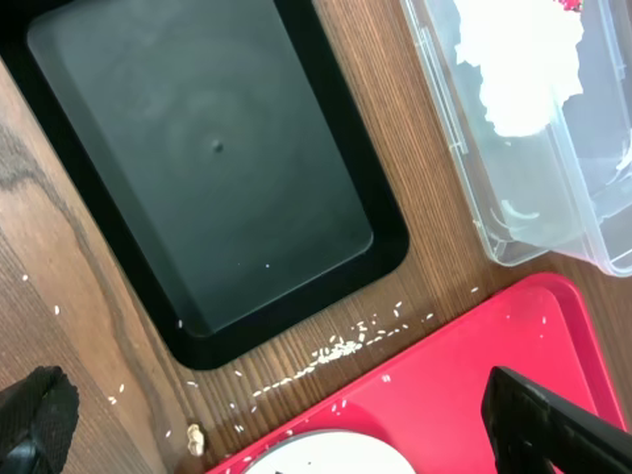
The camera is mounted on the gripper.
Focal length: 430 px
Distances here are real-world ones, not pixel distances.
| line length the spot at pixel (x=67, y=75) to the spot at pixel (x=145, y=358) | 20.7 cm |
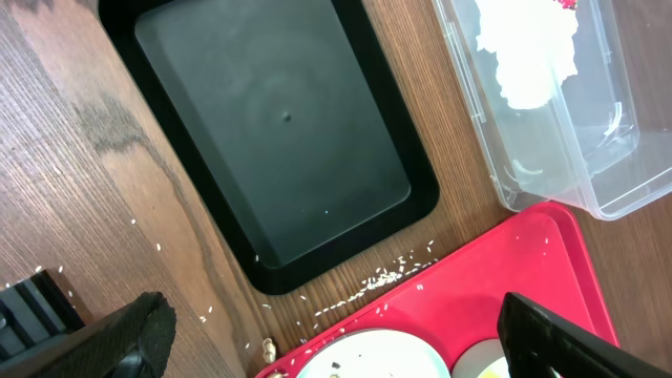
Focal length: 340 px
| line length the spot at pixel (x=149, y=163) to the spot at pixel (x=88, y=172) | 4.9 cm |
